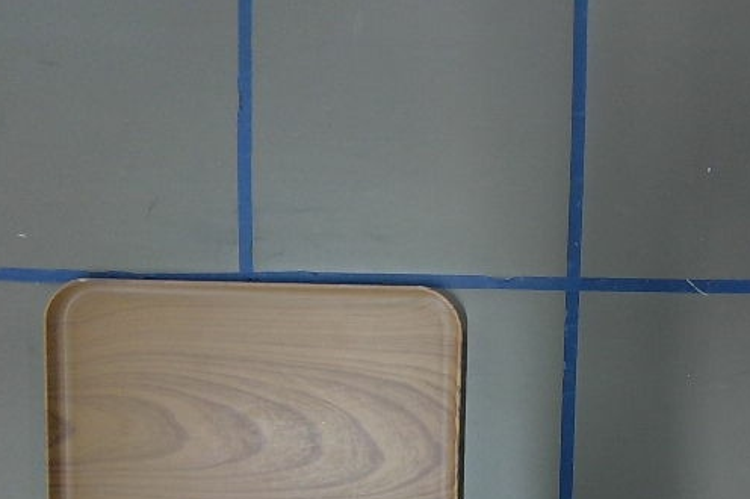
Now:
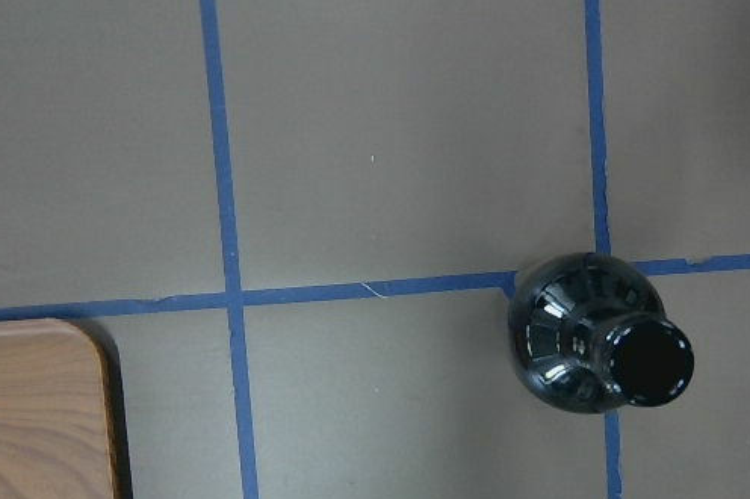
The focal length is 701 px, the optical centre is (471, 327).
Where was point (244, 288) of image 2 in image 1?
[583, 274]
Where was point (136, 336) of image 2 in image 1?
[484, 308]
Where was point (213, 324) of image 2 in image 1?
[552, 304]
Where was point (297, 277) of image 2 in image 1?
[630, 269]
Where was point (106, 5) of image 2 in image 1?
[493, 18]
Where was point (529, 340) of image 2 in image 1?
moved
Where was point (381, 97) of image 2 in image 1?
[724, 117]
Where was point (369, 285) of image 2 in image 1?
[693, 282]
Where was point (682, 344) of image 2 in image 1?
out of view
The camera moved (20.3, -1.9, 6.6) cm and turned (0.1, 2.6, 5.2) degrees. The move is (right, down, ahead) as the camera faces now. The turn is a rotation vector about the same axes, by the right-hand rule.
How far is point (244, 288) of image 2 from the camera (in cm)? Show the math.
Same point in image 1: (583, 274)
Lens distortion: small
Without the rotation = (583, 274) rotated by (-0.1, -2.6, -5.2) degrees = (545, 267)
Shift in x = 545 - 244 = 301 px
Pixels from centre = 545 - 471 = 74 px
Depth = (focal length * move right - pixels from centre * move ahead) / shift = (701 * 20.3 - 74 * 6.6) / 301 = (14230.3 - 488.4) / 301 = 13741.9 / 301 = 45.7 cm
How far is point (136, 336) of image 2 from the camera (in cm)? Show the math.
Same point in image 1: (484, 308)
Lens distortion: small
Without the rotation = (484, 308) rotated by (-0.1, -2.6, -5.2) degrees = (451, 310)
Shift in x = 451 - 136 = 315 px
Pixels from centre = 451 - 471 = -20 px
Depth = (focal length * move right - pixels from centre * move ahead) / shift = (701 * 20.3 - (-20) * 6.6) / 315 = (14230.3 - (-132)) / 315 = 14362.3 / 315 = 45.6 cm
